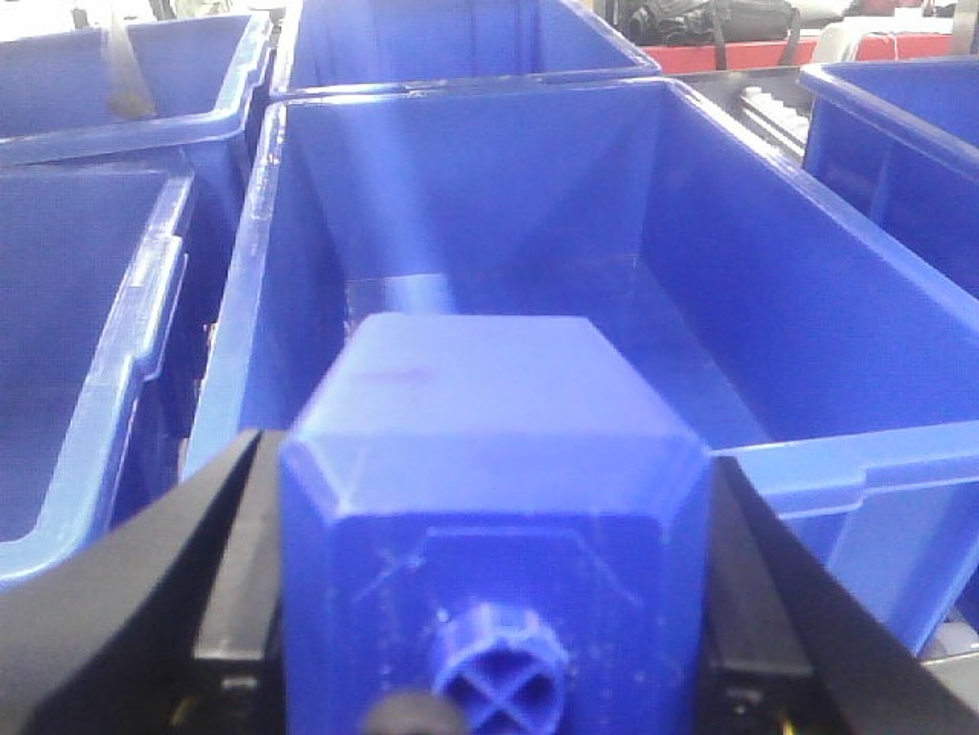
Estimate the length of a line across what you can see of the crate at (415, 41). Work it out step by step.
Actual span: about 35.0 cm
Endpoints: (277, 51), (611, 28)
Span in the image = sqrt((611 - 277)^2 + (51 - 28)^2) = 335 px
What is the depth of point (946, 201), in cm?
53.3
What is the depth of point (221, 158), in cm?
53.4
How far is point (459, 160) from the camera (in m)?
0.66
